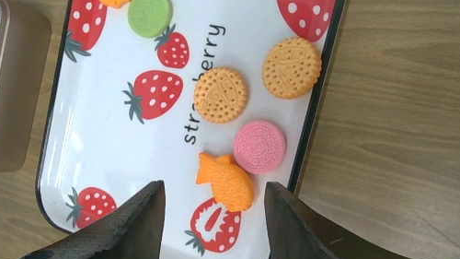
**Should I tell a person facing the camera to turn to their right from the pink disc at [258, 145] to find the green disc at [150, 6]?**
Yes

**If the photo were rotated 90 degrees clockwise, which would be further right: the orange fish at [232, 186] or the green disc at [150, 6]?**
The green disc

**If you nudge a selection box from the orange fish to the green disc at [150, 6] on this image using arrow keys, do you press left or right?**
Left

